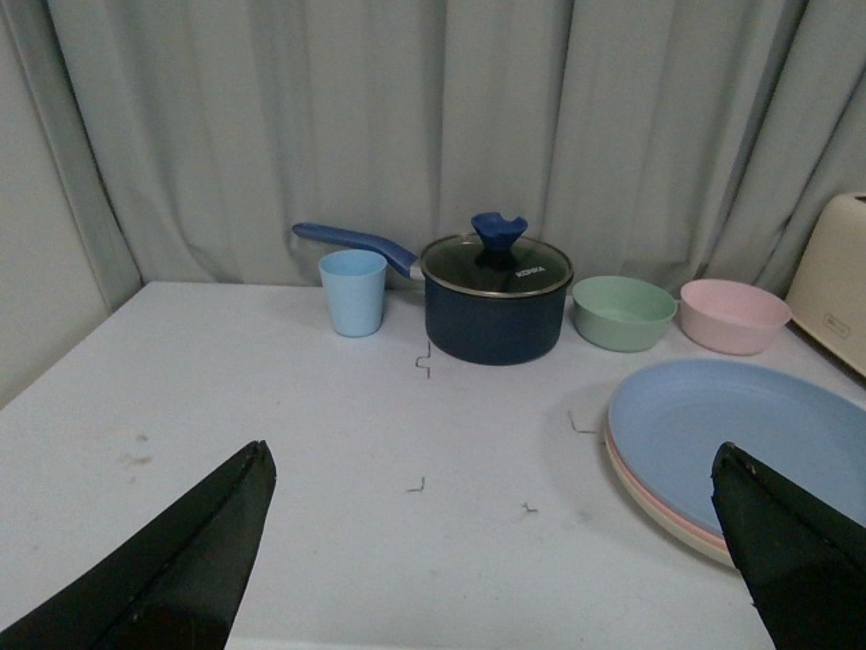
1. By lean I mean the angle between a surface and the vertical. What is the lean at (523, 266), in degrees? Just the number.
86
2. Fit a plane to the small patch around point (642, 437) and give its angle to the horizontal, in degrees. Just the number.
18
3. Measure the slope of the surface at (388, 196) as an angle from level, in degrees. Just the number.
85
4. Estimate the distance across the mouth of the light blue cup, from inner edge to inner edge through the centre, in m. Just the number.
0.067
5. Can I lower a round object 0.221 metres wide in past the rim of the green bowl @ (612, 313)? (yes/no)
no
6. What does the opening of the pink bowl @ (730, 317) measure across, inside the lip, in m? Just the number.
0.112
